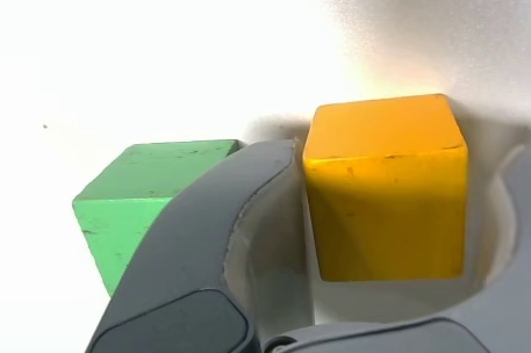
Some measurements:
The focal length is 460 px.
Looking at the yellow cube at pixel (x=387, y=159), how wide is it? About 38 mm across.
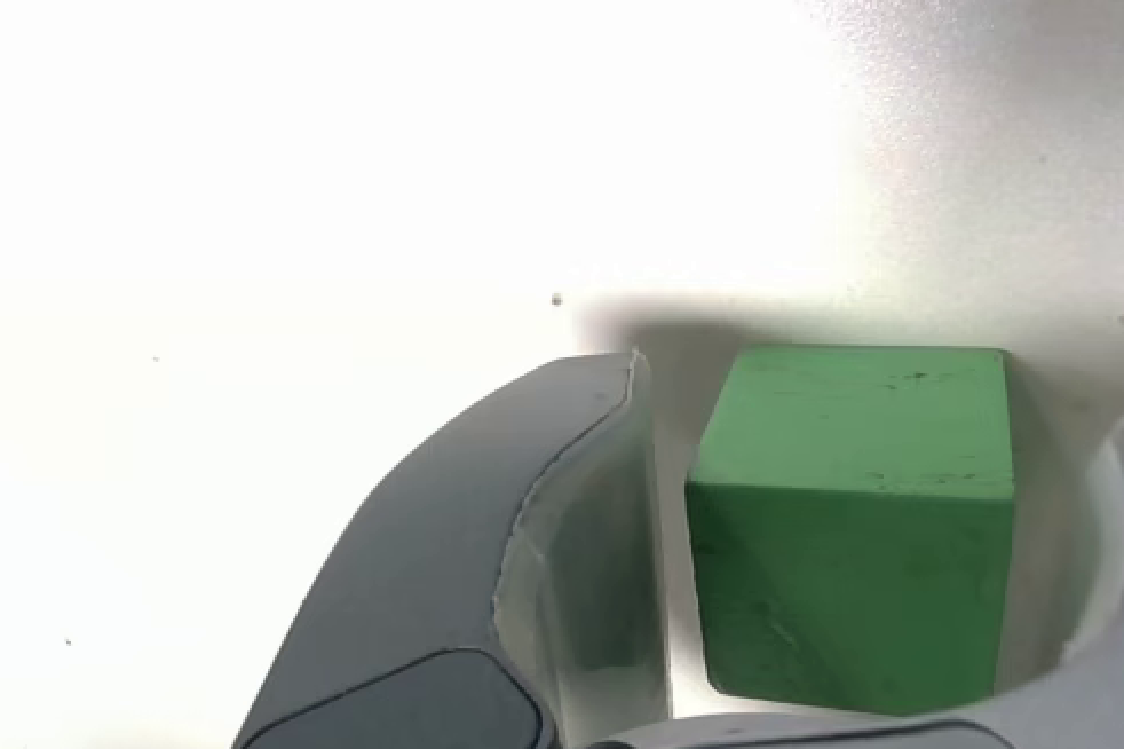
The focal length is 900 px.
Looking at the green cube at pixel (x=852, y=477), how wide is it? About 39 mm across.
